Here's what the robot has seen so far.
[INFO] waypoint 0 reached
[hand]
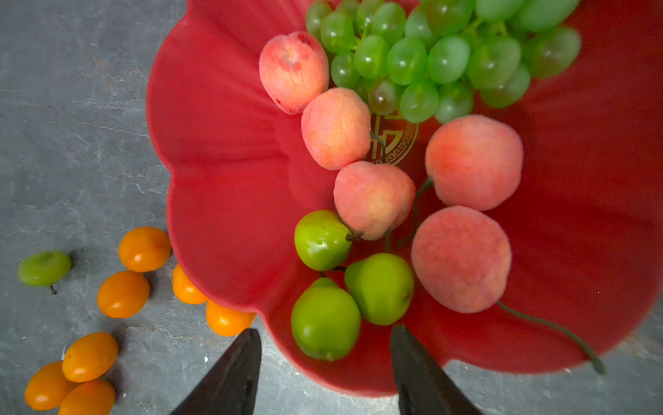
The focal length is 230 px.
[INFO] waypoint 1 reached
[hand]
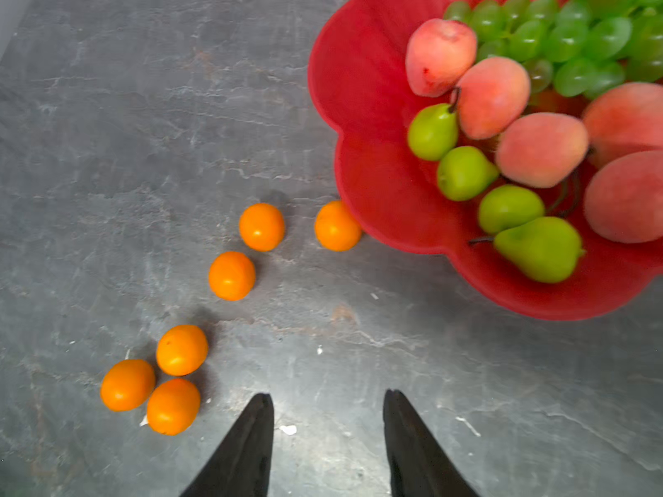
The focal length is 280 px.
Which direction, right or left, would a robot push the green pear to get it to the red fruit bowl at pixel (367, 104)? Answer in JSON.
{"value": "left"}
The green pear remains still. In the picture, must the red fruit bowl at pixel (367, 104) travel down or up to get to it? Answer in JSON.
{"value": "down"}
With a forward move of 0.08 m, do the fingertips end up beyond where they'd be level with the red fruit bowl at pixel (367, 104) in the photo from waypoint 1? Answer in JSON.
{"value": false}
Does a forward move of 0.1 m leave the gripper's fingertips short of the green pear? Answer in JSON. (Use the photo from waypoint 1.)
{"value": false}
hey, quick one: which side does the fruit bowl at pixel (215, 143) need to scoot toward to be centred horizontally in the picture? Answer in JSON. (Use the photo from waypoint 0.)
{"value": "right"}
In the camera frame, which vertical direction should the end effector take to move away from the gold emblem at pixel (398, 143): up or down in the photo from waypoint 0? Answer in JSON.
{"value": "down"}
